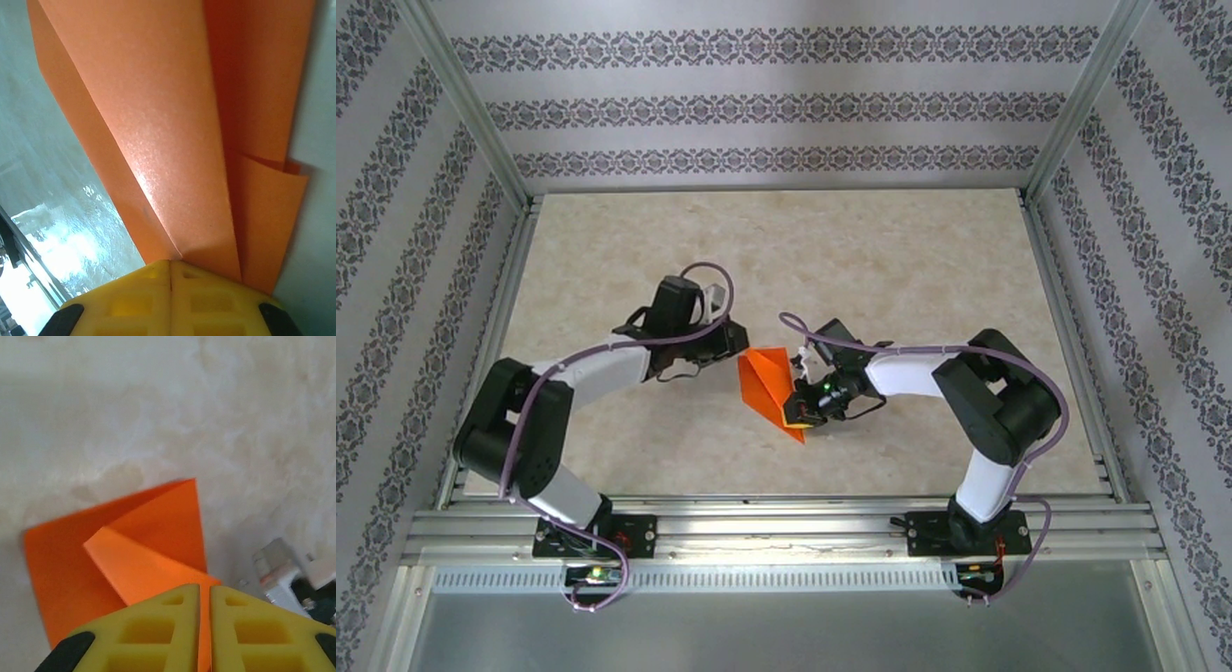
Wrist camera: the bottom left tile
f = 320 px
The paper seen at (142,539): still ahead of the fingertips after they advance 30 millimetres in the direction they face?
1) Yes
2) No
1) Yes
How far should the hand move laterally to line up with the paper seen at (142,539)?
1) 33 millimetres left
2) 33 millimetres right
1) 33 millimetres left
